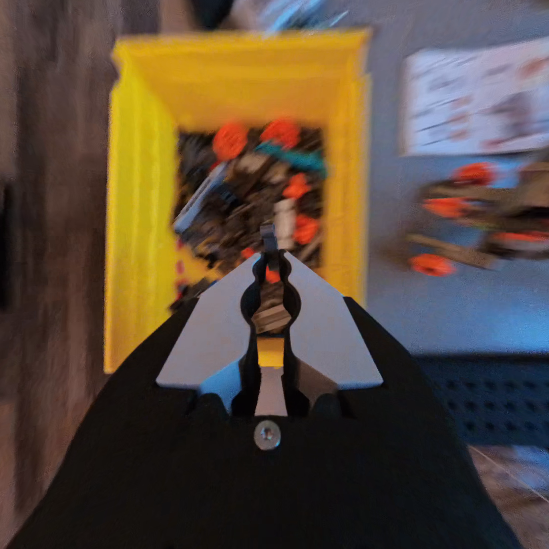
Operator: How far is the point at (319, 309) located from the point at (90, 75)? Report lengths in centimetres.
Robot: About 160.1 cm apart.
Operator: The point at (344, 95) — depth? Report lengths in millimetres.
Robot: About 218 mm.
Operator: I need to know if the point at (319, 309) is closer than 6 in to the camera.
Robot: Yes
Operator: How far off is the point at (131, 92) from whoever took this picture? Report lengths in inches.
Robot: Looks like 8.4 in.
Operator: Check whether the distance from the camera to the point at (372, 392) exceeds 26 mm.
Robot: Yes
